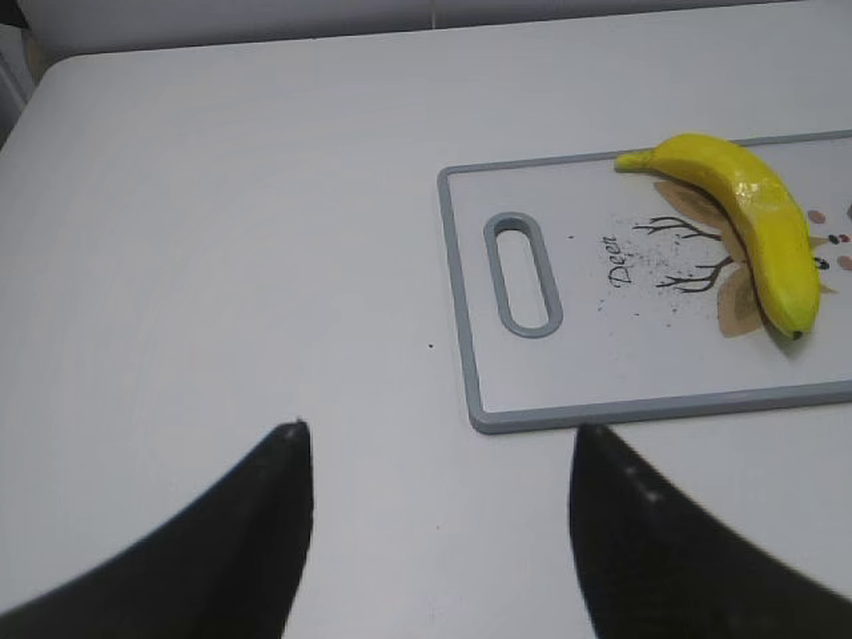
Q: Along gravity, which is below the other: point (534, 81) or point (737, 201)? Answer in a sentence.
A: Of point (534, 81) and point (737, 201), point (534, 81) is lower.
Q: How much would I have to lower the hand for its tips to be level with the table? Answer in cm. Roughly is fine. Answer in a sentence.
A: The fingertips are 23 cm off the table.
